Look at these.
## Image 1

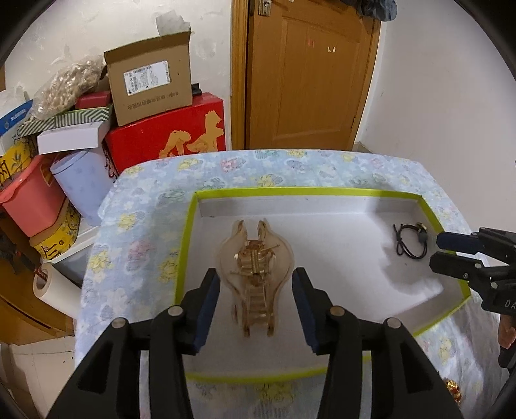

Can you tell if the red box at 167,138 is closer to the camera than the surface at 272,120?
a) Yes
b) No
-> a)
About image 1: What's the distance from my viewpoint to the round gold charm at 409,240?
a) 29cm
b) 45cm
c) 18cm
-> c)
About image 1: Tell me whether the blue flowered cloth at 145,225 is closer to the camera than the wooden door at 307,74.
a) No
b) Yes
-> b)
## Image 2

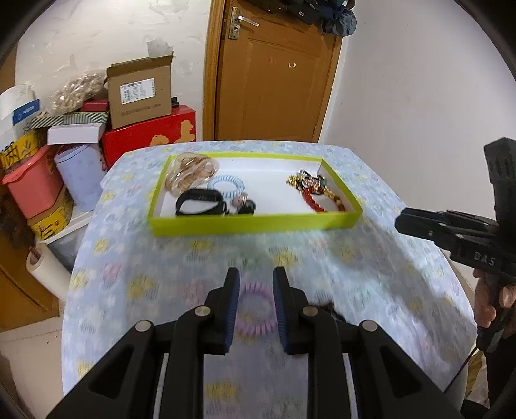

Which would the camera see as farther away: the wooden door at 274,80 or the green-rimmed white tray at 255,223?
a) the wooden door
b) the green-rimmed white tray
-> a)
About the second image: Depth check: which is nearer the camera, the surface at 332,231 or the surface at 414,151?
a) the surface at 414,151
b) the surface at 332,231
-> b)
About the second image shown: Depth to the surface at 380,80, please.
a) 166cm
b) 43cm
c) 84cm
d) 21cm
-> c)
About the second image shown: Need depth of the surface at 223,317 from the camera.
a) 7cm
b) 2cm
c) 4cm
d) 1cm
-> a)
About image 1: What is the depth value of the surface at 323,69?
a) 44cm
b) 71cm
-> b)
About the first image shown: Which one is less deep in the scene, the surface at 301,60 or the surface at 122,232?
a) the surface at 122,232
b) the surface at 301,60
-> a)
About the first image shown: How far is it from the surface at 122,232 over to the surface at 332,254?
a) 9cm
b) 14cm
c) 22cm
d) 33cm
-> c)
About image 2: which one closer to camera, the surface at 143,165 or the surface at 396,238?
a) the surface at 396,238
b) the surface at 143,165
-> a)
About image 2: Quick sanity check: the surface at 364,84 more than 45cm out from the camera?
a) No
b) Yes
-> b)
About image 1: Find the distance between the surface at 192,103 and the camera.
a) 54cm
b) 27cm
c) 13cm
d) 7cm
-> a)
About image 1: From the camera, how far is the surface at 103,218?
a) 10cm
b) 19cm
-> b)
